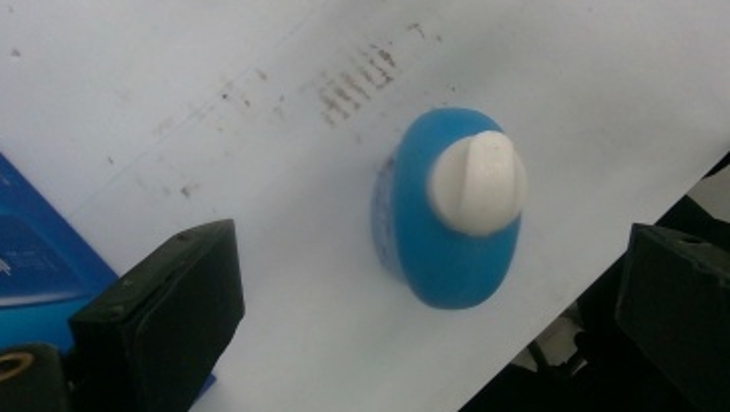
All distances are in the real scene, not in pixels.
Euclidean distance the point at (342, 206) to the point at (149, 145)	5.8 inches
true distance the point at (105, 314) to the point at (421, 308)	11.2 inches
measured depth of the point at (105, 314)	2.5 inches
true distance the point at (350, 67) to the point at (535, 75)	5.8 inches
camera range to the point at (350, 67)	13.2 inches
